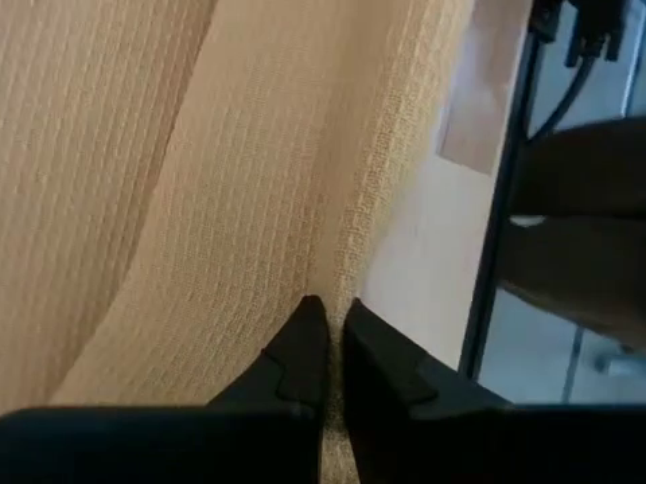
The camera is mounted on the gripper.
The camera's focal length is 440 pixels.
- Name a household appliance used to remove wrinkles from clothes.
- An iron
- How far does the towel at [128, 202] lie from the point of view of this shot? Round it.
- Roughly 6 inches
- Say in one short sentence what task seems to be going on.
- The gripper is pinching the edge of a tan cloth, perhaps to move or fold it.
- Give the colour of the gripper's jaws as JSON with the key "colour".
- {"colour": "black"}
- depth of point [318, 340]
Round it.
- Roughly 3 inches
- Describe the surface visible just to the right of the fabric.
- It is a pale, smooth surface with a dark edge along its right side.
